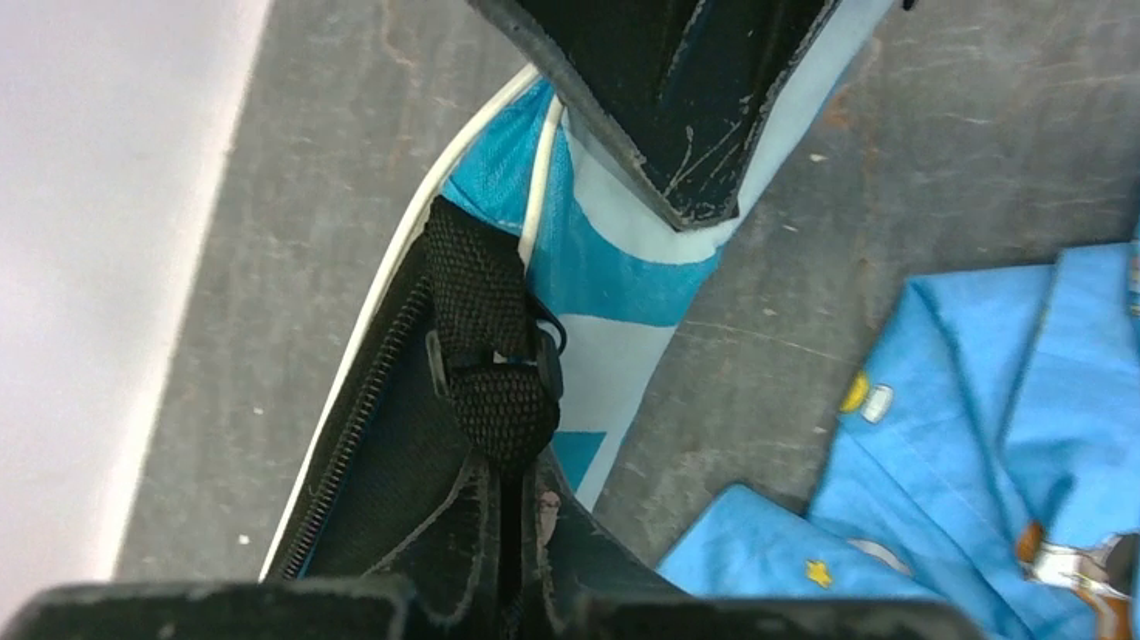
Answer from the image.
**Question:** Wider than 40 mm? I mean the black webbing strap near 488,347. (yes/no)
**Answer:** no

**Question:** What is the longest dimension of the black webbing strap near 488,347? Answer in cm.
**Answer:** about 4.6 cm

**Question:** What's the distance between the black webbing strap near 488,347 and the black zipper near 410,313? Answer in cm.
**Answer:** about 1.7 cm

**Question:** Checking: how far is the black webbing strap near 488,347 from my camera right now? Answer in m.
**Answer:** about 0.116 m

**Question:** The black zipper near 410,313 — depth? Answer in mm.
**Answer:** about 121 mm

